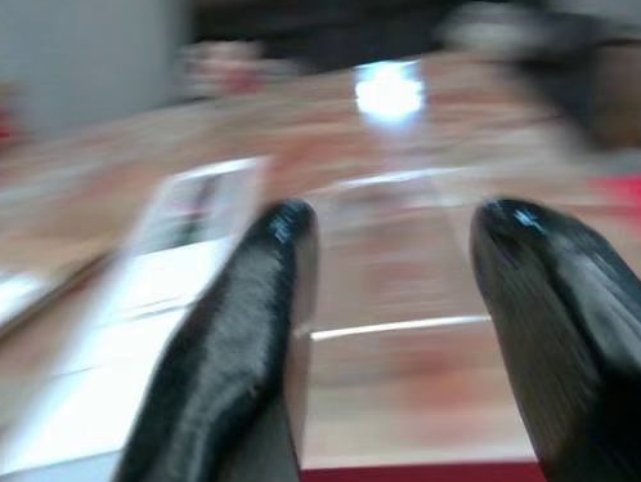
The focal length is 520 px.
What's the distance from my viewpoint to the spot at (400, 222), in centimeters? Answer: Approximately 34.3 centimeters.
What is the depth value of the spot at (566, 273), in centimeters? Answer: Approximately 6.5 centimeters.
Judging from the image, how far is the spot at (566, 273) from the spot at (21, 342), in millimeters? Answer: About 342 millimeters apart.
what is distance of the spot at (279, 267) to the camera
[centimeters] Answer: Roughly 7.0 centimeters.
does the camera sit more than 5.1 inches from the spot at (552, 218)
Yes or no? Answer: No
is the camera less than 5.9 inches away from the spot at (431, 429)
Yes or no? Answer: No
